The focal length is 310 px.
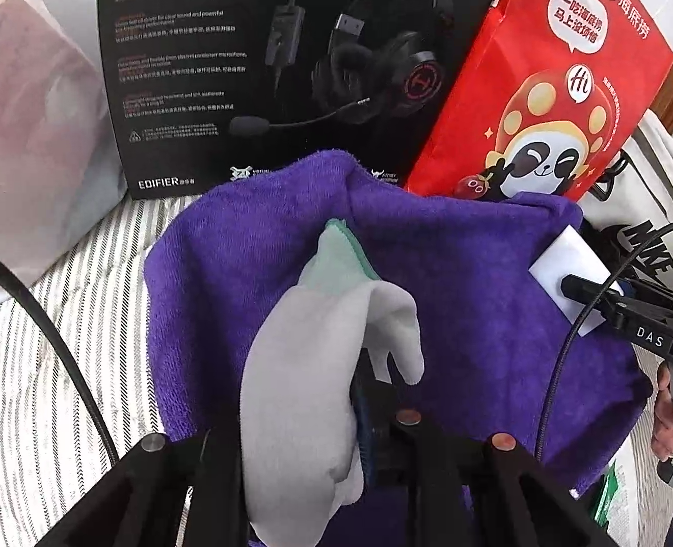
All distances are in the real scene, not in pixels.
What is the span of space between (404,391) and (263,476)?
0.105m

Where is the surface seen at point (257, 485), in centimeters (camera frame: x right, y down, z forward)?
(-1.9, 5.2, 6.2)

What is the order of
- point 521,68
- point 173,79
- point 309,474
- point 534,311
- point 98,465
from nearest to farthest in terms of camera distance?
1. point 309,474
2. point 98,465
3. point 173,79
4. point 521,68
5. point 534,311

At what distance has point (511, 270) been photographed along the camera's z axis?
0.227 m

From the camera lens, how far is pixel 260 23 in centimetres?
11.3

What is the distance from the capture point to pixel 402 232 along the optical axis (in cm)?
19.5

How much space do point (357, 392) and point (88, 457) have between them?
0.143 metres

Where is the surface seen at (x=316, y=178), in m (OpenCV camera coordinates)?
(-0.010, -0.050, 0.159)

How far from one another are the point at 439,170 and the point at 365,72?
0.323ft

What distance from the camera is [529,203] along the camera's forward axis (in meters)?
0.236

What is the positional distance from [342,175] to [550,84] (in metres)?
0.174

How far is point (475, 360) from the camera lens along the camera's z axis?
0.575ft

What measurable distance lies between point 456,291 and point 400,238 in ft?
0.174

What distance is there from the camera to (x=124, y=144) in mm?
143

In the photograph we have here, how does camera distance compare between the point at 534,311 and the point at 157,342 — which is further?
the point at 534,311

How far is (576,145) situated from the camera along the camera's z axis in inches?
7.93

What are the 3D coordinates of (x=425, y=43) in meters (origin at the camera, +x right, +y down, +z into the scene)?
(0.051, -0.131, 0.138)

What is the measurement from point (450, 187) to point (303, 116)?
12.8 centimetres

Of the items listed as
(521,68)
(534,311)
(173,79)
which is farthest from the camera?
(534,311)

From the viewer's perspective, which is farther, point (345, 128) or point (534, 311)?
point (534, 311)

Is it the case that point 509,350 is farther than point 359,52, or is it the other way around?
point 509,350

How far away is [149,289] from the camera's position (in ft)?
0.417

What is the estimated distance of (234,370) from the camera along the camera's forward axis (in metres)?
0.140
